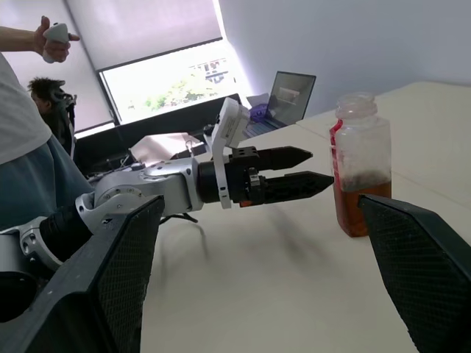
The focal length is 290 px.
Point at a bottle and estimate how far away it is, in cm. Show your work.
Pixel: (360, 135)
Edge pixels: (333, 166), (390, 162)
Size in pixels = sqrt((390 - 333)**2 + (166 - 162)**2) = 57 px
Actual size ~ 5.4 cm
Depth = focal length * actual size / size in pixels = 290 * 5.4 / 57 = 27.5 cm
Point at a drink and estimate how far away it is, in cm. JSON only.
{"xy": [350, 220], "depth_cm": 31.4}
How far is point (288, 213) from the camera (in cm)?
39.9
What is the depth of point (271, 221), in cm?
39.1
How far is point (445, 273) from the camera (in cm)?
6.2
